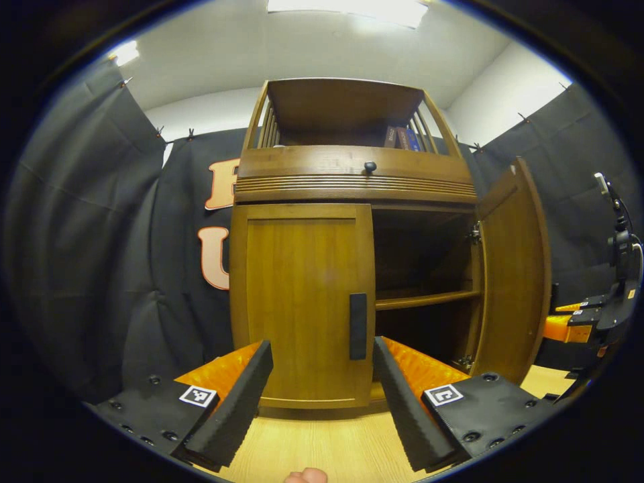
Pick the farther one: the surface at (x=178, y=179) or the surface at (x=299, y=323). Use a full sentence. Comparing the surface at (x=178, y=179) with the surface at (x=299, y=323), the object at greater depth is the surface at (x=178, y=179).
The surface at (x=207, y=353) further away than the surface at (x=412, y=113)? yes
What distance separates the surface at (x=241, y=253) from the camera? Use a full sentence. In camera coordinates, the surface at (x=241, y=253) has a depth of 379mm.
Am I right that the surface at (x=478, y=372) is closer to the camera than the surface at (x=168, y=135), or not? yes
